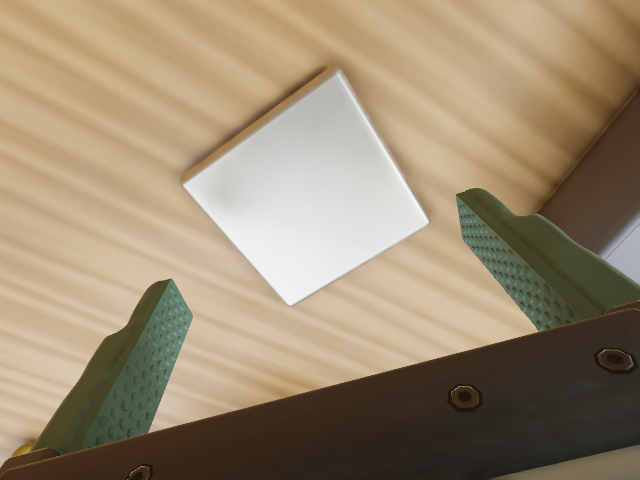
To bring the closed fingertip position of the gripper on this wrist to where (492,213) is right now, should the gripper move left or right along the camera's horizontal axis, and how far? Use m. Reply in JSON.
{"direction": "right", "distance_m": 0.055}

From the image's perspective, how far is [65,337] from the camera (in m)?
0.226

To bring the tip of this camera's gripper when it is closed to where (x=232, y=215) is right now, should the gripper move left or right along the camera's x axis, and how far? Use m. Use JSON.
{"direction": "left", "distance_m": 0.041}

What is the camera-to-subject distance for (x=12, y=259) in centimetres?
20.3

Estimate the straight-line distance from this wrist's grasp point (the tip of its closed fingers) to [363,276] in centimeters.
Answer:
7.1

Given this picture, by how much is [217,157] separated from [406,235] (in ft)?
0.323

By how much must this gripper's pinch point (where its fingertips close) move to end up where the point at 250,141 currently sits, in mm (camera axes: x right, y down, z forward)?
(-29, -51, 21)

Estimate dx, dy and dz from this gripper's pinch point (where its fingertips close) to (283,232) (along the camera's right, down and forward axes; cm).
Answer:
(-1.7, -1.1, 4.2)

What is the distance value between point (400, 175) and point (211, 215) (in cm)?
9.2

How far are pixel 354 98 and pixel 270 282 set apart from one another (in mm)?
100

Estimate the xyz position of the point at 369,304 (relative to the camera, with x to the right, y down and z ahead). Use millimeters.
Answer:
(28, 37, 226)

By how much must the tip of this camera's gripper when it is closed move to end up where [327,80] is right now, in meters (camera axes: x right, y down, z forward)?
(0.004, -0.074, 0.012)

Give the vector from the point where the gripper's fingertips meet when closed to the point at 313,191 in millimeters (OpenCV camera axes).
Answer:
(-2, -30, 33)

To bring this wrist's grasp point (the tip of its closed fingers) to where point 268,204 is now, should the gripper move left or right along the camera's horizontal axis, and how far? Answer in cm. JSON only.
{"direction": "left", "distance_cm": 2.3}

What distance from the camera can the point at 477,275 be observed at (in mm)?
221

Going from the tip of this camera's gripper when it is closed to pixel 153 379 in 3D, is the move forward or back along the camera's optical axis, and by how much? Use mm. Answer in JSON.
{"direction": "back", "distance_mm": 30}

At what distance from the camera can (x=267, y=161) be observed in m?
0.178

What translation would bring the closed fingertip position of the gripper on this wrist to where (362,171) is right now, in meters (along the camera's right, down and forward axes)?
(0.021, -0.039, 0.030)

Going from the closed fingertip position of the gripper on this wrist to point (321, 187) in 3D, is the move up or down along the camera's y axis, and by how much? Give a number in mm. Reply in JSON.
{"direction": "up", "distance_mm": 32}

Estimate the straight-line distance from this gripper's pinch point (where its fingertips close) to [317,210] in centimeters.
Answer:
4.3
